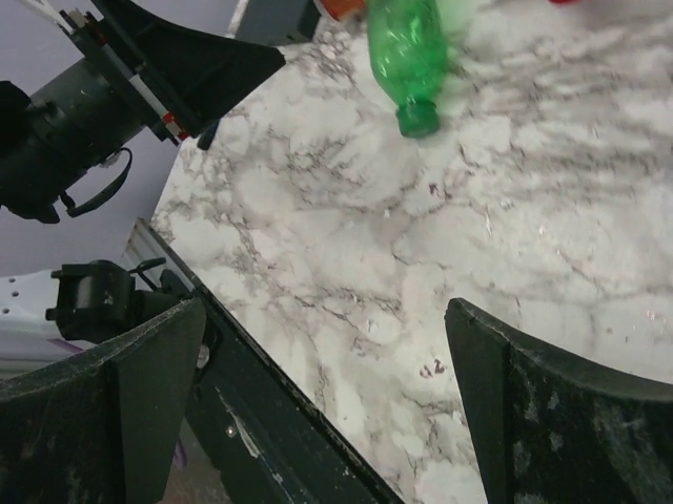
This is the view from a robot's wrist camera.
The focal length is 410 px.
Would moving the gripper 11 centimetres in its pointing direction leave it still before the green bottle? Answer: Yes.
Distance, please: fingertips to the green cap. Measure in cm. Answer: 22.0 centimetres.
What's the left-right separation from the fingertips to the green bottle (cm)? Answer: Right 5.8 centimetres.
